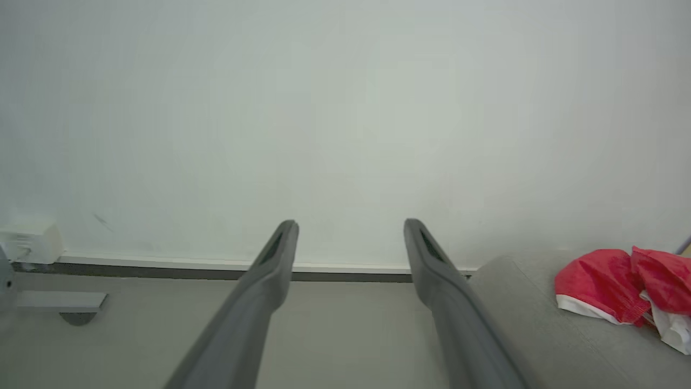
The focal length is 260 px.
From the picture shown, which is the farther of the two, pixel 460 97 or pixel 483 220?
pixel 483 220

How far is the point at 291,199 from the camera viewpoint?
2.189ft

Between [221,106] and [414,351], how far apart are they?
2.462ft

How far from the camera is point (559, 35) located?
57.1 cm

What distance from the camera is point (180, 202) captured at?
2.019 ft

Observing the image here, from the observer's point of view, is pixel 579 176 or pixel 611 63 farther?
pixel 579 176

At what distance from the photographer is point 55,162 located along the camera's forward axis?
51.6 centimetres

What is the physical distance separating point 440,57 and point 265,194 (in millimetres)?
501

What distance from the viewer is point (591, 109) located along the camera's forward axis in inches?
27.08

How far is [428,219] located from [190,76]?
683 mm

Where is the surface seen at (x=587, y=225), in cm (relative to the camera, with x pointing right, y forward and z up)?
(89.4, 94.3, -7.1)

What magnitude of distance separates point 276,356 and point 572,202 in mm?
1032

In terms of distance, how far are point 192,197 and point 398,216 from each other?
0.54 meters

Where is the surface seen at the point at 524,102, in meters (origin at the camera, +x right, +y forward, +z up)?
(0.448, 0.645, 0.259)

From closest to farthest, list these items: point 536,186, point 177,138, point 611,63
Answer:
point 177,138, point 611,63, point 536,186

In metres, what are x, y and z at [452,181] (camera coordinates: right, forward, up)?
(0.297, 0.731, 0.068)

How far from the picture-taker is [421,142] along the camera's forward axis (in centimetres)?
65.1

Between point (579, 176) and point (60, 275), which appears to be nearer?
point (60, 275)

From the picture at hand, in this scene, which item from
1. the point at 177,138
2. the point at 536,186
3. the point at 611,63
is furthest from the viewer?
the point at 536,186

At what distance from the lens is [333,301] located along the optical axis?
2.557 ft

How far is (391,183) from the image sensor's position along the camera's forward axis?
0.70m

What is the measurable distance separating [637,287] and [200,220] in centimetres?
88.0

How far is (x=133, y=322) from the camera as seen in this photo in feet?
1.94
